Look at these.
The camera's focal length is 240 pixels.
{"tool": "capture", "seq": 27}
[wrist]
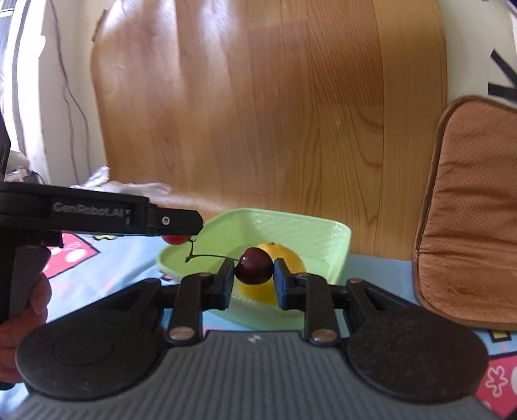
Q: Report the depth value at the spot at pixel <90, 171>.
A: ~652 millimetres
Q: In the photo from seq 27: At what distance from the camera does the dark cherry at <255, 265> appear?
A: ~134 millimetres
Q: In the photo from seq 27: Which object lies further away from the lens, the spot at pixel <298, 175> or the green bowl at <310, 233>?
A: the spot at pixel <298, 175>
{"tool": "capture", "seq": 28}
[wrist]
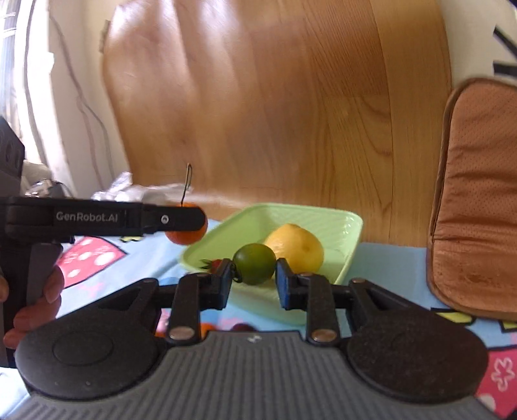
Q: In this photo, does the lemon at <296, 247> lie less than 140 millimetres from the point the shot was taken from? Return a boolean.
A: false
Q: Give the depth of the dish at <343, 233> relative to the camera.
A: ~295 millimetres
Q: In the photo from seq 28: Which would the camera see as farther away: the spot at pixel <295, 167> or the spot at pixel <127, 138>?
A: the spot at pixel <127, 138>
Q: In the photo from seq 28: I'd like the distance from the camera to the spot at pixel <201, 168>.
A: ~490 millimetres
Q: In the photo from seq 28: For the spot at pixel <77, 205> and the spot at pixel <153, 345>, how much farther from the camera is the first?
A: ~49 millimetres
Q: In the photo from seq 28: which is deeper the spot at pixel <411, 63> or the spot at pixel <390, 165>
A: the spot at pixel <390, 165>
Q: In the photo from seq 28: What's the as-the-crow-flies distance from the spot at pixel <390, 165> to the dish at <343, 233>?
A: ~118 millimetres
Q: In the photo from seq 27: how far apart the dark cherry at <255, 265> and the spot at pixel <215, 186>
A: ~322 millimetres
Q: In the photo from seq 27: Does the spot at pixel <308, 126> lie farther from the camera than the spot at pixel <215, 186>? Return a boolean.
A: false
